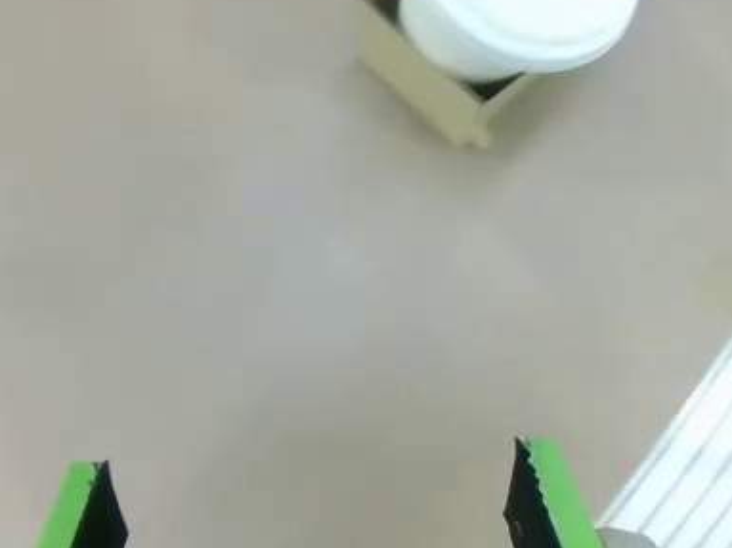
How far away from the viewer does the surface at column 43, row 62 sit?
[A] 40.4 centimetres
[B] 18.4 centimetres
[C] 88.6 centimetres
A
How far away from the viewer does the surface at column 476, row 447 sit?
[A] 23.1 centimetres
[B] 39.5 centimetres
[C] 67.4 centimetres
B
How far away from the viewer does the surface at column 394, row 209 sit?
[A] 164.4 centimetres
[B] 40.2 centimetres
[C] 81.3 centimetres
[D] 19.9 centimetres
B
